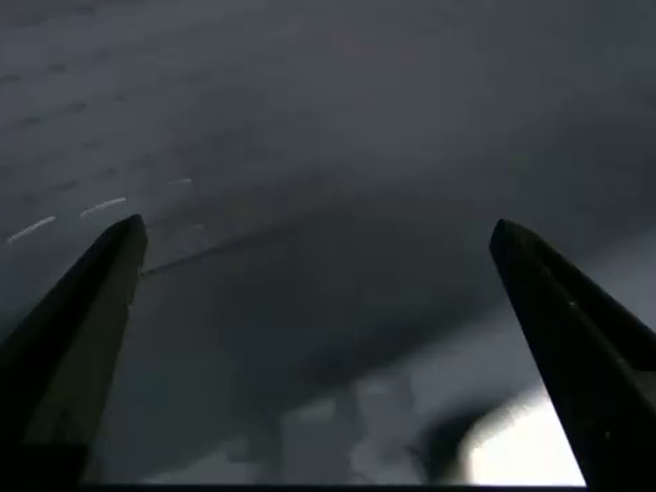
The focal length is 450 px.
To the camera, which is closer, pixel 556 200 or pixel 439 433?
pixel 439 433

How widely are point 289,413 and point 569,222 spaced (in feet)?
0.961

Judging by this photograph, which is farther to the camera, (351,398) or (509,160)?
(509,160)

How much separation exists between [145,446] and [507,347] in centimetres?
26.2

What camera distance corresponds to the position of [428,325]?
13.72 inches

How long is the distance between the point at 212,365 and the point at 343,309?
10.9 cm

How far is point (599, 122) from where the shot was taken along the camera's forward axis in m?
0.495

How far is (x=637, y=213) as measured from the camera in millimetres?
422

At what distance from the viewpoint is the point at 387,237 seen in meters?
0.401

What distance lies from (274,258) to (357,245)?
0.073 meters

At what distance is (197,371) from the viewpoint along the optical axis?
0.319m

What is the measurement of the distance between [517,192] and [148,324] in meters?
0.346

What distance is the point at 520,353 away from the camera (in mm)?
334

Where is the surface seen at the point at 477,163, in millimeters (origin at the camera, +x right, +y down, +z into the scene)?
(141, -79, 443)

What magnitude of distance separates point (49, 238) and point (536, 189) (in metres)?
0.419

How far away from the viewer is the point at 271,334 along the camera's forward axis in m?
0.341

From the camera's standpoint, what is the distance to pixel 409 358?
0.332 metres

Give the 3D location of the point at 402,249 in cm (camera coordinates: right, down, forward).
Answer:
(6.3, 0.3, 39.3)

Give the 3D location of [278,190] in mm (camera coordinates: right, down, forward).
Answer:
(-42, -46, 373)

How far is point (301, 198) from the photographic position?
38.7 cm
